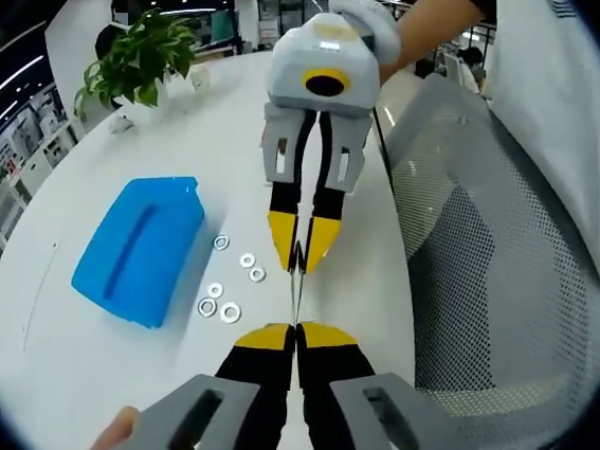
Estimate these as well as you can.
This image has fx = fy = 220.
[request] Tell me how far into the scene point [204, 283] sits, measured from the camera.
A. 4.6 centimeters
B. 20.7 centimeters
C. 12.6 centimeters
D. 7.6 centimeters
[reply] B. 20.7 centimeters
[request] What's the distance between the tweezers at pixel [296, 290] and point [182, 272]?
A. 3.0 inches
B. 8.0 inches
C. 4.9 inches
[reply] C. 4.9 inches
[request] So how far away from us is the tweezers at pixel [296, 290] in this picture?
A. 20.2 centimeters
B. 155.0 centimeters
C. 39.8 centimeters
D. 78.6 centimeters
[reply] A. 20.2 centimeters
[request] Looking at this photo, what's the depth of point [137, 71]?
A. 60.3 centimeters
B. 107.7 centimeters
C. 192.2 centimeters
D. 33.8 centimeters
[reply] D. 33.8 centimeters
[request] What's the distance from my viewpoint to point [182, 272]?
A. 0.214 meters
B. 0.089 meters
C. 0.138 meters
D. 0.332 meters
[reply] A. 0.214 meters
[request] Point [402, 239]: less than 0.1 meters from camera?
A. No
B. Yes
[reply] A. No
